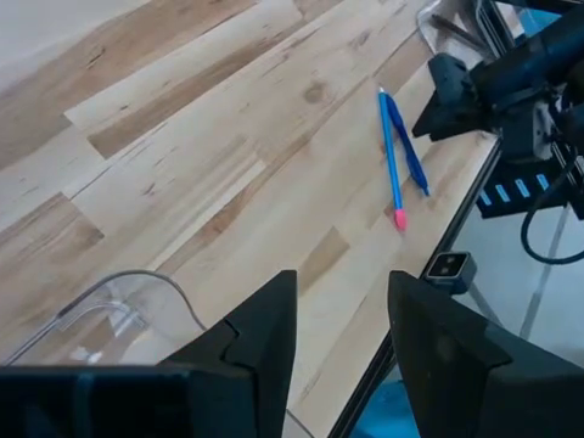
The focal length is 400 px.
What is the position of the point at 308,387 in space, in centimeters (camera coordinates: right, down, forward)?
(1.6, 16.2, 37.6)

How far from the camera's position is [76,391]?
0.035 metres

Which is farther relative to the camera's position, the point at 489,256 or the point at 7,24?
the point at 489,256

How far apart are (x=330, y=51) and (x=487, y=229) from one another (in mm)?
1931

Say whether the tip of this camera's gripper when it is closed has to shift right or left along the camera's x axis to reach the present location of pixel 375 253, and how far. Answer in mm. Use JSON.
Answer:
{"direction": "right", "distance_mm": 80}

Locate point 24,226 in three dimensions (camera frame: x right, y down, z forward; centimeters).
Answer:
(-18.3, 0.6, 27.9)

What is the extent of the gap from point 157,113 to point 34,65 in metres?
0.090

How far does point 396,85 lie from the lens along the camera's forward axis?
0.517 meters

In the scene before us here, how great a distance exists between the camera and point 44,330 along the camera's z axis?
0.276 m

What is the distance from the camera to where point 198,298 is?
33.5 centimetres

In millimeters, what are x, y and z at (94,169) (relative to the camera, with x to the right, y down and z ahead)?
(-151, -38, 309)

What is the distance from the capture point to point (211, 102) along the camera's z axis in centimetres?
37.0

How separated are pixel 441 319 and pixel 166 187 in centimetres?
29.6

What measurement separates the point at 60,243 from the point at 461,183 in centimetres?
50.2

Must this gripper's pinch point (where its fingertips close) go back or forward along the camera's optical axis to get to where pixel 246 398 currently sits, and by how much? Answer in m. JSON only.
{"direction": "back", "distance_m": 0.059}

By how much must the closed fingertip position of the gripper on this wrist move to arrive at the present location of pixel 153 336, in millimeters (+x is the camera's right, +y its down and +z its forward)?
(-123, 71, 202)

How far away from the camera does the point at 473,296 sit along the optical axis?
76.01 inches

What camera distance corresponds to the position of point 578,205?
2.467 feet

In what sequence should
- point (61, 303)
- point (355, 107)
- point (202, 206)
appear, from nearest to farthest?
point (61, 303) < point (202, 206) < point (355, 107)

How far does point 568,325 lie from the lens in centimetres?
240.0

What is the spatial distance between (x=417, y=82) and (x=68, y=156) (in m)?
0.446

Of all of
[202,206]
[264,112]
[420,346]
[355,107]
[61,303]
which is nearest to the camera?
[420,346]

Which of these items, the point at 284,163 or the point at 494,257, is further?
the point at 494,257

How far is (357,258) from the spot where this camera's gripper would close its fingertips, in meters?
0.330

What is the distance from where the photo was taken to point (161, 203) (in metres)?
0.331

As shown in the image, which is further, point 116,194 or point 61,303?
point 116,194

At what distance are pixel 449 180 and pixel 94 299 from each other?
461 millimetres
